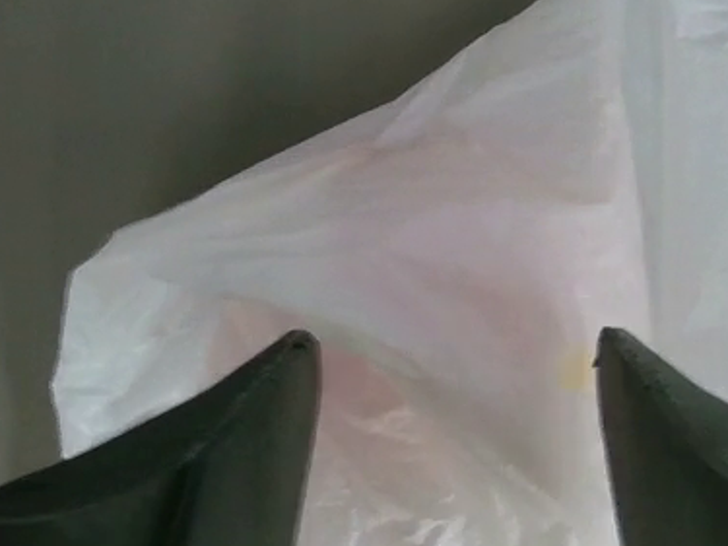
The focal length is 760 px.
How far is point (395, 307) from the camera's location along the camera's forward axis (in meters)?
0.169

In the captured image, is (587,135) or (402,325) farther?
(587,135)

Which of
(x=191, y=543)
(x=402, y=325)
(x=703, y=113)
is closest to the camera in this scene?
(x=191, y=543)

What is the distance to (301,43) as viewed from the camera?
0.757ft

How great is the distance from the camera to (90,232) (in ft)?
0.724

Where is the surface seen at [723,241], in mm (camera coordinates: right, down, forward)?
(91, -8, 183)

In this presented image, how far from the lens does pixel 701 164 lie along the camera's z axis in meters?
0.190

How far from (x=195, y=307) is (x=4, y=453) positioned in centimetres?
9.3

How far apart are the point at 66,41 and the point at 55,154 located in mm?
30

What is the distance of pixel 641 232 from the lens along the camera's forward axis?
186mm

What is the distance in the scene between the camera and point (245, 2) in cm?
22.2

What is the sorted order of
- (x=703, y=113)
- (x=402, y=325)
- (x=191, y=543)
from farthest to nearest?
(x=703, y=113), (x=402, y=325), (x=191, y=543)

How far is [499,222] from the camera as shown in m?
0.177

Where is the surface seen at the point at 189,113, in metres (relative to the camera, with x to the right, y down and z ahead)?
(-0.050, -0.046, 0.223)

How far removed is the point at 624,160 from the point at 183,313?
0.116 m

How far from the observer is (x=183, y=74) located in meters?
0.221

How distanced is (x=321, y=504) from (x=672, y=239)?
0.107 m

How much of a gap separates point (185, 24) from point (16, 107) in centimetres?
5.0

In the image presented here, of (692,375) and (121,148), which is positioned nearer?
(692,375)

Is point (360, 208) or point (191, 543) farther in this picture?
point (360, 208)

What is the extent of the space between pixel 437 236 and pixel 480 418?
42 mm

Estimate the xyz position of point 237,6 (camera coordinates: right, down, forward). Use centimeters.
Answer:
(-3.6, -7.7, 22.2)

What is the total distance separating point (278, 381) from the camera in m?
0.120
